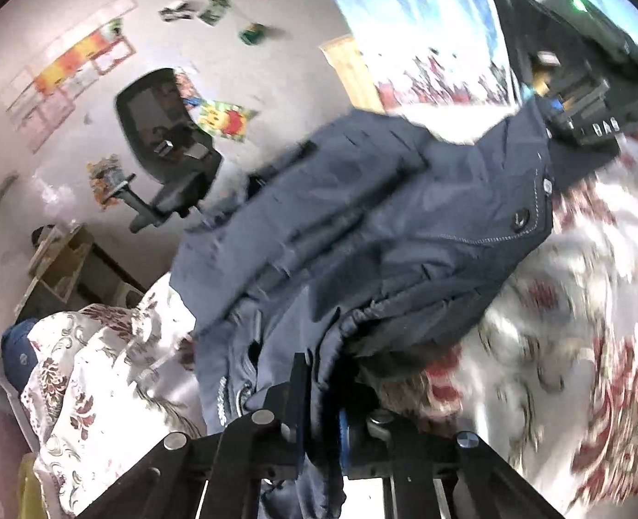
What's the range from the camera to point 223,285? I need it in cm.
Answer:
36.7
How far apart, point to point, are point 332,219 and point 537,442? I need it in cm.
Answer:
31.9
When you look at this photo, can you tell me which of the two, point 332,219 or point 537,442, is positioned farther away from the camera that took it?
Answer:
point 332,219
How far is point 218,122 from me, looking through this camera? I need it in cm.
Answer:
181.6
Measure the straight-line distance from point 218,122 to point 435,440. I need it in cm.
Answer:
219.1
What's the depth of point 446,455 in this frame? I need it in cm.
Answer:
5.8
